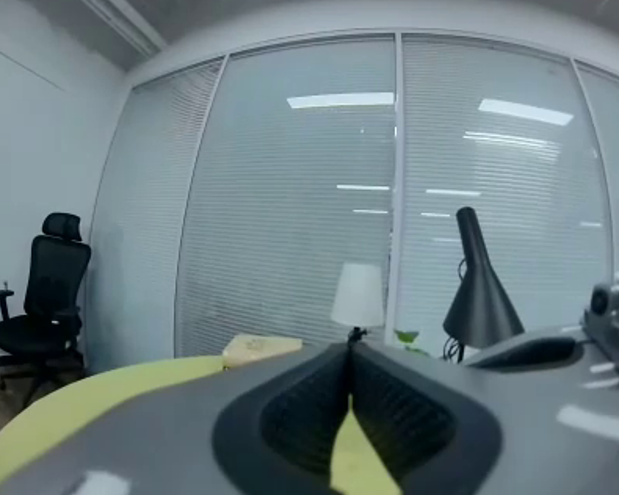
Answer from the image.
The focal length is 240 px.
point (154, 71) distance from viewpoint - 155.4 cm
sensor-to-point (527, 213) distance - 74.8 cm
point (179, 367) z distance from camera - 68.5 cm
point (475, 27) z-depth - 80.6 cm
depth at point (237, 210) - 115.4 cm
Euclidean distance point (154, 71) to point (179, 367) - 225.9 cm
point (315, 237) camera depth - 102.4 cm
